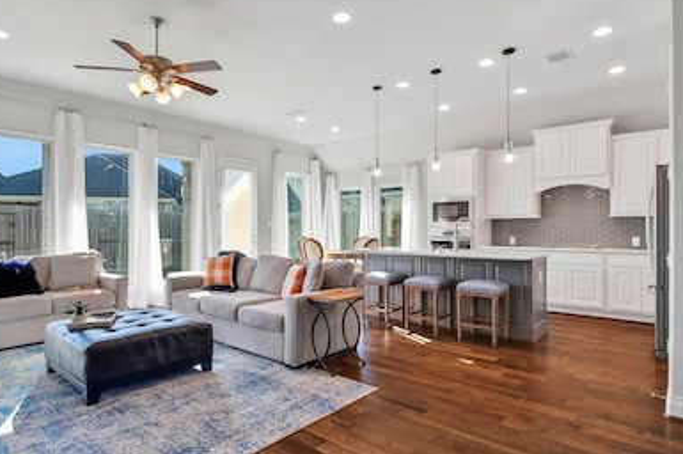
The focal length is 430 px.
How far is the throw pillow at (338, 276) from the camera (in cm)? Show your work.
Edge pixels: (322, 275), (356, 275)
True span: about 31.3 cm
Apparent span = 356 - 322 = 34 px
Distance = focal length * true span / apparent span = 430 * 31.3 / 34 = 395.9 cm
